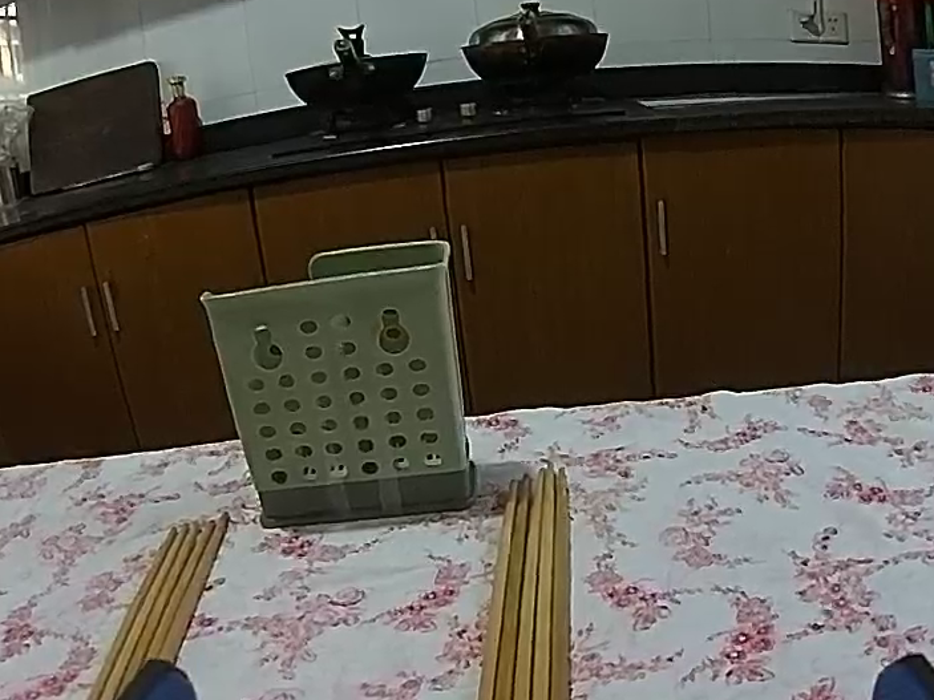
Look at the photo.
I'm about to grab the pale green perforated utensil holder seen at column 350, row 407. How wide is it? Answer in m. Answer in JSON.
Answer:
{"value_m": 0.130}
